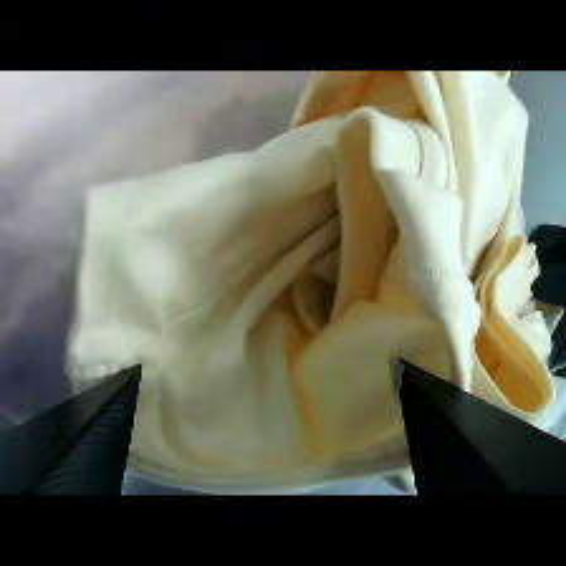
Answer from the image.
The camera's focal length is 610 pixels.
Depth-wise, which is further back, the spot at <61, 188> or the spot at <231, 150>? The spot at <231, 150>.
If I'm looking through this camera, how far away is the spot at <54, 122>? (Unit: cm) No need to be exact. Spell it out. Seventeen centimetres.
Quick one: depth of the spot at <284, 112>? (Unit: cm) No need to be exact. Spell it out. Twenty-four centimetres.
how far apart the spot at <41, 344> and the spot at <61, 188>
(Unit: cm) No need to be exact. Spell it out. Five centimetres.
